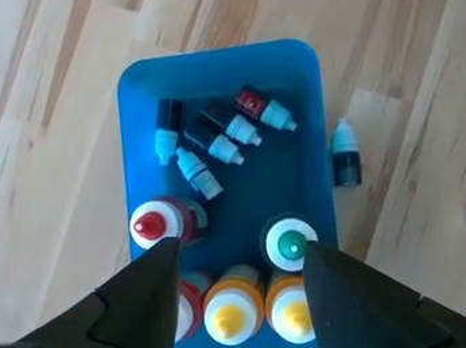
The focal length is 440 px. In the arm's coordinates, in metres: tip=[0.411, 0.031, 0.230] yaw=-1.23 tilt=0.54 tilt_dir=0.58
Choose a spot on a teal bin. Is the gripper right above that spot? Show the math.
Teal bin: at (228, 89)
Spot straight below the gripper: (265, 262)
Offset right in the image ≈ -0.024 m
Offset up in the image ≈ 0.125 m
Image right, in the arm's axes = (cos(yaw), sin(yaw)) = (cos(-1.23), sin(-1.23)) = (0.334, -0.942)
Image up, in the arm's axes = (-sin(yaw), cos(yaw)) = (0.942, 0.334)
Move = offset right * image right + offset up * image up = -0.024 * (0.334, -0.942) + 0.125 * (0.942, 0.334) = (0.110, 0.064) m
Goal = tip + move = (0.411, 0.031) + (0.110, 0.064) = (0.521, 0.095) m
Distance to move = sqrt(0.110^2 + 0.064^2) = 0.127 m
Lined up (within 0.02 m)? 0.127 >= 0.02, so no
